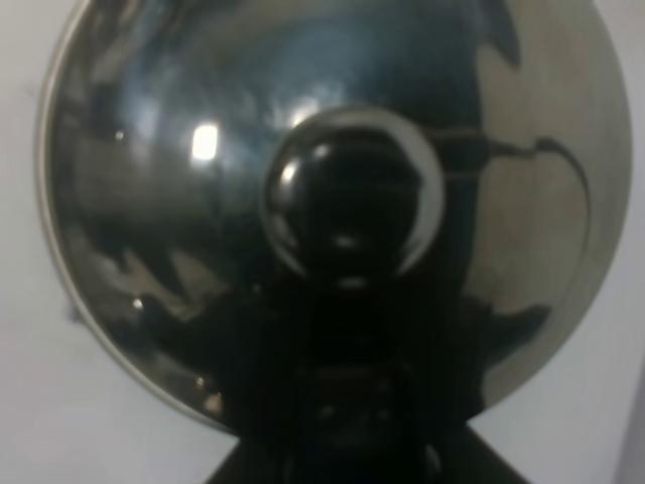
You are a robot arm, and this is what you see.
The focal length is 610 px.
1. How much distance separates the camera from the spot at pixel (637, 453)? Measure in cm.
43.6 cm
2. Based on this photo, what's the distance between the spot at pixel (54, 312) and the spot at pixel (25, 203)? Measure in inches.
1.7 in
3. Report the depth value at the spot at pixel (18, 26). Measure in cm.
20.3 cm
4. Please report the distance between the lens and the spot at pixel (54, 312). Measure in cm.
23.0 cm
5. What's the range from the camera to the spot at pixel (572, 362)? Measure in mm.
371 mm
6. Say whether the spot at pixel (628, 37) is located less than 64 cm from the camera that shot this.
yep
